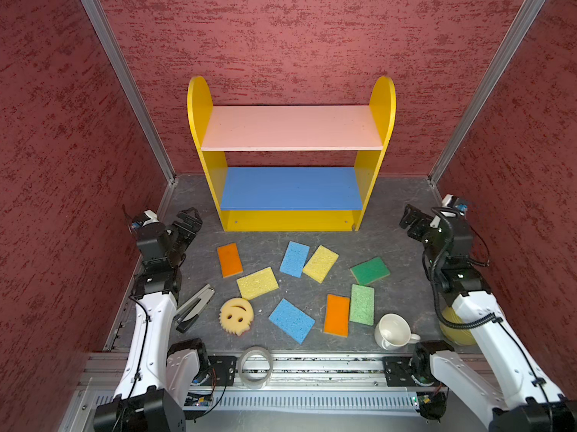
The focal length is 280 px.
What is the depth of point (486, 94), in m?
0.953
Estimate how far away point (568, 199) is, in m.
0.675
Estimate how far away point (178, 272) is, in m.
0.596
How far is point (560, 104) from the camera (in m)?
0.694
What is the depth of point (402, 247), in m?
1.001
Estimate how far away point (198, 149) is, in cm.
74.1
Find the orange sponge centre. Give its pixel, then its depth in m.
(337, 311), 0.850 m
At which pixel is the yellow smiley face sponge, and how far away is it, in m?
(238, 310), 0.827 m
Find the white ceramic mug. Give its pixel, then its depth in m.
(391, 330), 0.817 m
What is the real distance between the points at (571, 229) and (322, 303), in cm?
66.3
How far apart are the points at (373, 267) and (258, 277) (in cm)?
38.9
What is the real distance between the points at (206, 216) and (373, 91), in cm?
75.3
